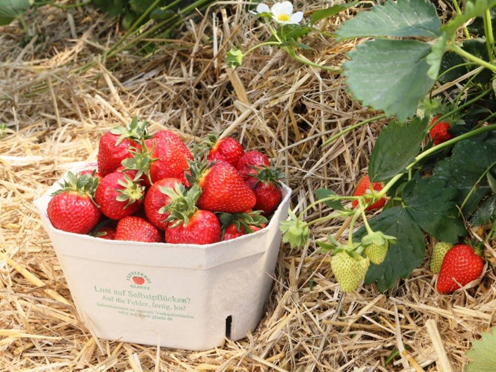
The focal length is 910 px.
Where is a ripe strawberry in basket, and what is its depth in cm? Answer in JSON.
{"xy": [220, 187], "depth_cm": 69.8}
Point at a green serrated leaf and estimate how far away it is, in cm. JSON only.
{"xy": [389, 75], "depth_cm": 58.8}
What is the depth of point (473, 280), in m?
0.690
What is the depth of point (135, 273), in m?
0.713
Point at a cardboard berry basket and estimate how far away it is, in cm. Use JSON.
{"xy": [169, 284], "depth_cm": 71.4}
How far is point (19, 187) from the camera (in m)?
0.916
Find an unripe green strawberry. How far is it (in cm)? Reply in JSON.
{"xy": [349, 270], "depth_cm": 62.3}
